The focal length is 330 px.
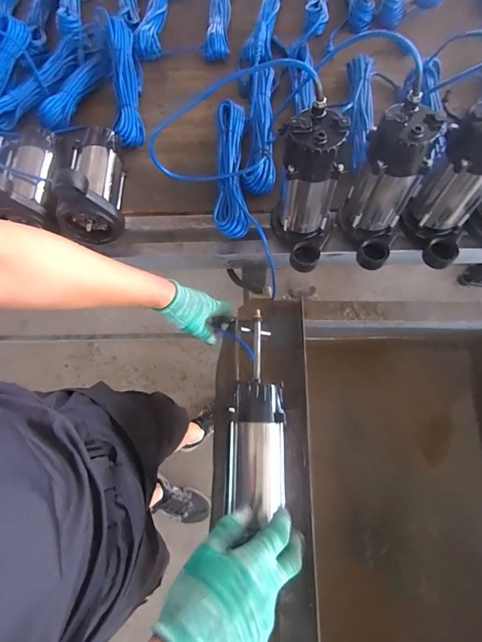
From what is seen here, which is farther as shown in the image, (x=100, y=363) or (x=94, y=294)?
(x=100, y=363)

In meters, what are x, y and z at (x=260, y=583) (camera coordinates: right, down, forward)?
(0.019, 0.248, 0.314)

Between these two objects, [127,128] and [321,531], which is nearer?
[321,531]

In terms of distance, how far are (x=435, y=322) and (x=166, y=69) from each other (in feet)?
2.921

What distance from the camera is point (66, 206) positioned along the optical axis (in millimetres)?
601

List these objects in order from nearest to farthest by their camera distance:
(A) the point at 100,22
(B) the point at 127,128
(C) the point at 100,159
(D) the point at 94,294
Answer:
(D) the point at 94,294 → (C) the point at 100,159 → (B) the point at 127,128 → (A) the point at 100,22

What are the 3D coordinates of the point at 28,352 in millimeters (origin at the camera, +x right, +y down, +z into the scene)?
(-870, 131, 1363)

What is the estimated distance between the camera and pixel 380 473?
0.707 meters

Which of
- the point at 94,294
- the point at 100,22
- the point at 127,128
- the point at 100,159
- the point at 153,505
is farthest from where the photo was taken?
the point at 153,505

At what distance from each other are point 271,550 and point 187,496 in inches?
37.46

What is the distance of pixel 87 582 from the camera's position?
12.28 inches

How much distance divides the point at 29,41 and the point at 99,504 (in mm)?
1108

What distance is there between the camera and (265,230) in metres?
0.711

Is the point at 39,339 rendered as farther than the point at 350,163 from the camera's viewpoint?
Yes

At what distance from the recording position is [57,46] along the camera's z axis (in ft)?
2.826

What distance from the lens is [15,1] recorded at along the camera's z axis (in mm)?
980

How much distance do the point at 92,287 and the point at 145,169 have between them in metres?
0.491

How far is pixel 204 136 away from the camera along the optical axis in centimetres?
78.6

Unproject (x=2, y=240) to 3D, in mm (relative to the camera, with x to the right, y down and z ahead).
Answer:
(-239, -81, 335)

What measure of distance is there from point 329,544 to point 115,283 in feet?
2.136

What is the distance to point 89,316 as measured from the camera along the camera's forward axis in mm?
1473

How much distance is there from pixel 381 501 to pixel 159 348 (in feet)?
3.271

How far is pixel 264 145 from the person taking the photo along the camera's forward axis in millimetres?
725
